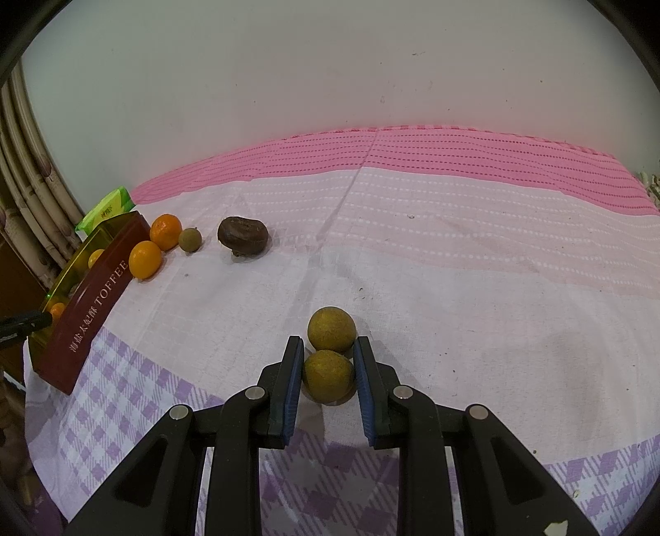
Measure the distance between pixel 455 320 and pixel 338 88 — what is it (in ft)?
1.200

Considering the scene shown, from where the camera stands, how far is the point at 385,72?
268 mm

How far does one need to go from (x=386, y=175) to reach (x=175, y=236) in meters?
0.232

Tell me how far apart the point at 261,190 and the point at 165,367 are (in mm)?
216

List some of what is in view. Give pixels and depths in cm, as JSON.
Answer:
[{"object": "longan", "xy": [329, 374], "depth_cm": 10.1}]

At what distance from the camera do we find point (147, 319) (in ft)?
0.586

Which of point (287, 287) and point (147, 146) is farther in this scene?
point (147, 146)

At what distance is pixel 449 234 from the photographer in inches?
6.60

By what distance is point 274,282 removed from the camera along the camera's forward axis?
173 millimetres

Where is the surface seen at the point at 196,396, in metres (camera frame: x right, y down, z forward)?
(-0.079, 0.069, 0.126)

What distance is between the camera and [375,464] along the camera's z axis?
0.290 ft

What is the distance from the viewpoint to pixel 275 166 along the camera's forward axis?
31.7 centimetres

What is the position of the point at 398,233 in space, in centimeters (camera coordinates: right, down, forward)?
(5.0, -3.5, 17.9)

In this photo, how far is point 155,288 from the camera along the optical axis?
203 millimetres

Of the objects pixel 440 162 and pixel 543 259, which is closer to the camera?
pixel 543 259

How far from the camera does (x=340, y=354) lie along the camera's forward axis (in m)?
0.112

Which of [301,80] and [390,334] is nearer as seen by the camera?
[390,334]

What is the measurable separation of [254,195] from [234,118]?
246 mm
